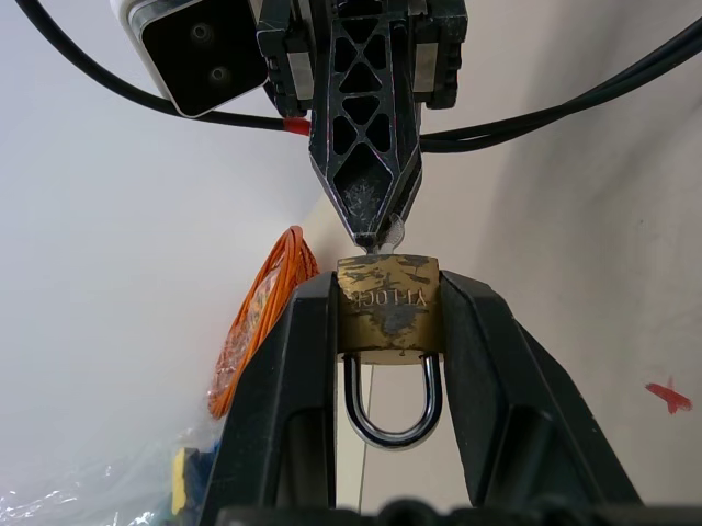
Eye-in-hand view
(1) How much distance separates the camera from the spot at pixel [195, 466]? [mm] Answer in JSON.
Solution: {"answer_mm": 495}
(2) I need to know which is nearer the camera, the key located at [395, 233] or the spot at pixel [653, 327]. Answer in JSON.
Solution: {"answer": "key located at [395, 233]"}
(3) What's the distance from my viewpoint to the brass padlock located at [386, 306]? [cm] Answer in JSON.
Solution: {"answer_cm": 9.2}
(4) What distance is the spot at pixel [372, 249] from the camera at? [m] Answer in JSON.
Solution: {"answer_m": 0.112}
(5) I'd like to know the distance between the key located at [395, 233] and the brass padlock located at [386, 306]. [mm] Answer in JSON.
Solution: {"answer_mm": 26}
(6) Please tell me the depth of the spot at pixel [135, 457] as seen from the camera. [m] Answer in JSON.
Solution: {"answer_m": 0.499}
